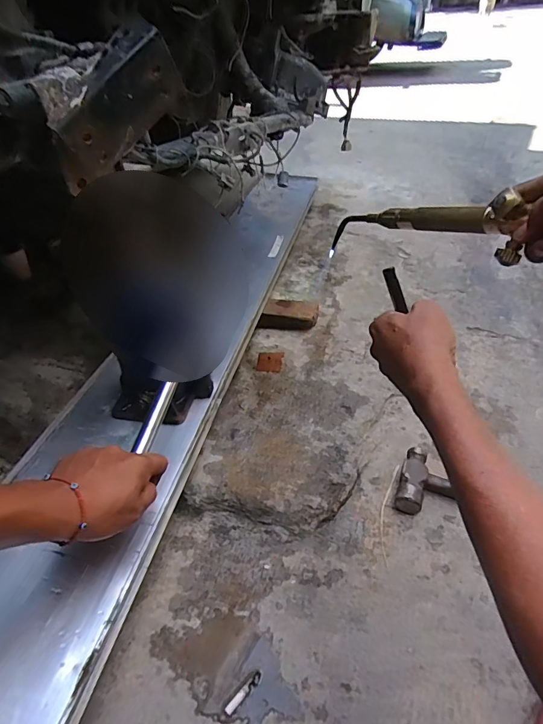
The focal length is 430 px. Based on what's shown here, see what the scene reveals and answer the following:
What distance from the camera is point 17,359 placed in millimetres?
916

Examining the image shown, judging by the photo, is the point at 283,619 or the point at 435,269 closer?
the point at 283,619

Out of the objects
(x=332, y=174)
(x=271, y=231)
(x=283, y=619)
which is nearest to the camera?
(x=283, y=619)

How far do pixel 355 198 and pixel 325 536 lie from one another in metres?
1.273

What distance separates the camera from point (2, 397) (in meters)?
0.817

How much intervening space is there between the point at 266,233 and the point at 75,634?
1191mm

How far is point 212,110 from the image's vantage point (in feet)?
3.072

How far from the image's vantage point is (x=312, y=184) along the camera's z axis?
149.0 cm

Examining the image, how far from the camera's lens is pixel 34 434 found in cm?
77.4

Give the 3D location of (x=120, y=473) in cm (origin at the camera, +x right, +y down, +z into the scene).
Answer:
(-14.8, 11.0, 42.1)

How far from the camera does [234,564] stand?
58.8 cm

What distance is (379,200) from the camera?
1522 millimetres

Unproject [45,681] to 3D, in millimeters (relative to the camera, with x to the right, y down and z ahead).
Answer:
(-203, 287, 385)

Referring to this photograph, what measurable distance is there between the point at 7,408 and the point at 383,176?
1533 millimetres

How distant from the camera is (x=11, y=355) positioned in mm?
934

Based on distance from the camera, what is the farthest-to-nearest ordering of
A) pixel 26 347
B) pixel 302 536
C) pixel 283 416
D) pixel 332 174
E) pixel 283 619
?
1. pixel 332 174
2. pixel 26 347
3. pixel 283 416
4. pixel 302 536
5. pixel 283 619

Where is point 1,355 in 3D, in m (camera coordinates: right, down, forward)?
(-0.585, -0.014, 0.928)

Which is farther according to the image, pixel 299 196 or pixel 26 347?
pixel 299 196

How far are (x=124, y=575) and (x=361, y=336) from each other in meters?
0.614

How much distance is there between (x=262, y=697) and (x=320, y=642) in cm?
8.5

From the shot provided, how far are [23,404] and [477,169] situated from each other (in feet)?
5.637

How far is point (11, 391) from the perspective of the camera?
0.828m

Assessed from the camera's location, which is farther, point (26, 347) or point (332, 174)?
point (332, 174)
